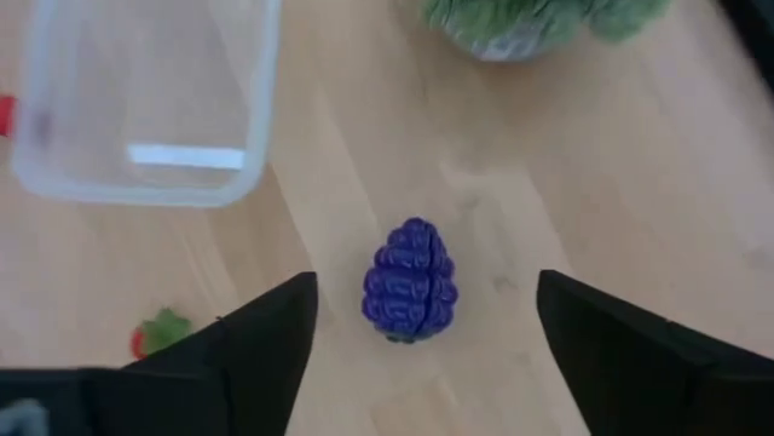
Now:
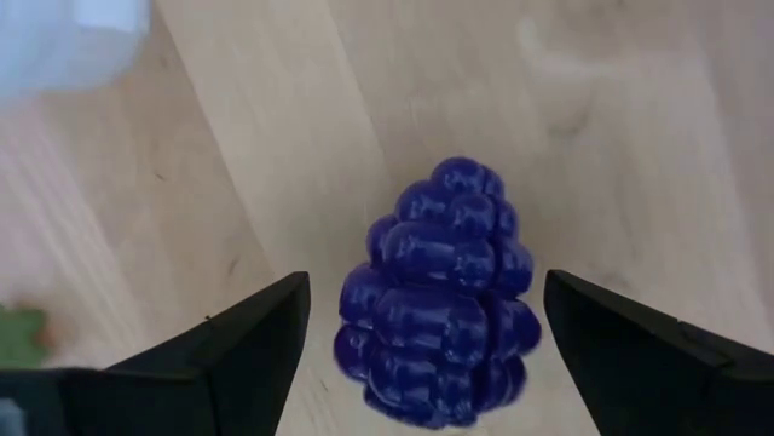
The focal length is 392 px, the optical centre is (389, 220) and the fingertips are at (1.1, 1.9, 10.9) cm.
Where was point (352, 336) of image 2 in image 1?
[369, 300]
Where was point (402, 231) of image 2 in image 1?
[389, 248]
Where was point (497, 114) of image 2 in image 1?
[433, 201]
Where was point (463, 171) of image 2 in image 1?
[416, 222]
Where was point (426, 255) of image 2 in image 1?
[400, 256]
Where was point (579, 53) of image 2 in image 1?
[470, 171]
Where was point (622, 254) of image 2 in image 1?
[505, 266]
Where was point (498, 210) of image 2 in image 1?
[432, 237]
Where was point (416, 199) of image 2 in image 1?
[395, 234]
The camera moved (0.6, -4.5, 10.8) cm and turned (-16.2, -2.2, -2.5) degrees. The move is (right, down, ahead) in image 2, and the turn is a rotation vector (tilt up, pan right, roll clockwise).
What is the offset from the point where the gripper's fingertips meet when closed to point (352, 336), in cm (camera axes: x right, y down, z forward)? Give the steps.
Same point in image 1: (369, 300)
Lens distortion: small
Without the rotation = (369, 300) rotated by (16.2, 2.2, 2.5) degrees = (383, 187)
Parallax in y = 187 - 336 = -149 px
Pixels from centre = 187 - 220 = -33 px
Depth = (focal length * move down - pixels from centre * move ahead) / parallax = (392 * (-4.5) - (-33) * 10.8) / (-149) = (-1764 - (-356.4)) / (-149) = -1407.6 / (-149) = 9.4 cm
Right of the camera = (x - centre x) * depth / focal length = (352 - 389) * 9.4 / 392 = -0.9 cm
Down from the camera = (y - centre y) * depth / focal length = (336 - 220) * 9.4 / 392 = 2.8 cm
Offset = (right, down, depth) - fingertips = (-0.9, 2.8, 9.4) - (1.1, 1.9, 10.9) = (-2.0, 0.9, -1.5) cm
Would the fingertips close on that exact spot? yes
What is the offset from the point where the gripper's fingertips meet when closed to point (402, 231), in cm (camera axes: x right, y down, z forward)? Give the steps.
Same point in image 1: (389, 248)
Lens distortion: small
Without the rotation = (389, 248) rotated by (16.2, 2.2, 2.5) degrees = (406, 136)
Parallax in y = 136 - 231 = -95 px
Pixels from centre = 136 - 220 = -84 px
Depth = (focal length * move down - pixels from centre * move ahead) / parallax = (392 * (-4.5) - (-84) * 10.8) / (-95) = (-1764 - (-907.2)) / (-95) = -856.8 / (-95) = 9.0 cm
Right of the camera = (x - centre x) * depth / focal length = (402 - 389) * 9.0 / 392 = 0.3 cm
Down from the camera = (y - centre y) * depth / focal length = (231 - 220) * 9.0 / 392 = 0.3 cm
Offset = (right, down, depth) - fingertips = (0.3, 0.3, 9.0) - (1.1, 1.9, 10.9) = (-0.8, -1.6, -1.9) cm
Would the fingertips close on that exact spot? no
